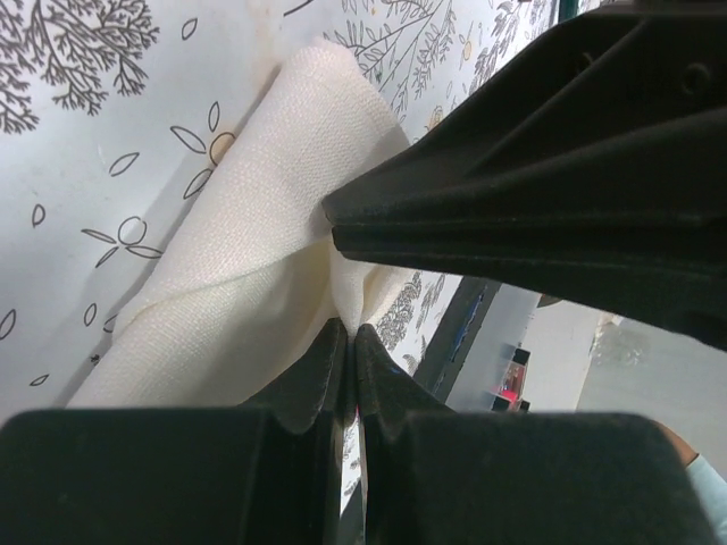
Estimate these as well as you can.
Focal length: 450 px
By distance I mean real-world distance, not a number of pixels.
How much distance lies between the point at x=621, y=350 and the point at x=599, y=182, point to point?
284.3 cm
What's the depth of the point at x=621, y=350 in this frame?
247.7 cm
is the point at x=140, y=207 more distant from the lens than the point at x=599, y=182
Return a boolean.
True
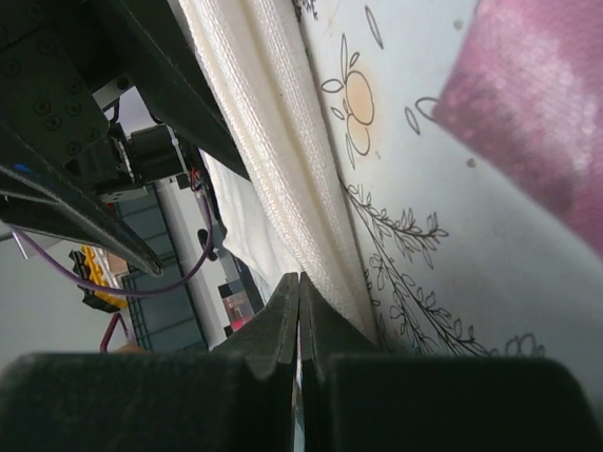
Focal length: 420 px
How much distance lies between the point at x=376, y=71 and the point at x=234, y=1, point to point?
4.1 cm
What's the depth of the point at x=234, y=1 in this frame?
8.7 cm
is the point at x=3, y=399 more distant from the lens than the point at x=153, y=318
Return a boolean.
False
